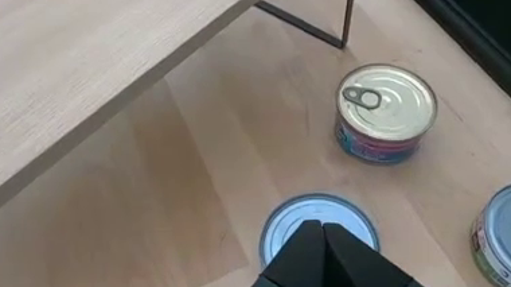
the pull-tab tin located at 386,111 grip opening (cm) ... 8
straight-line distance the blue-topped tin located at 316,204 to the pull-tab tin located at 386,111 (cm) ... 10
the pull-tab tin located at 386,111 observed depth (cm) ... 36
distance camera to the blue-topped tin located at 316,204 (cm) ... 32
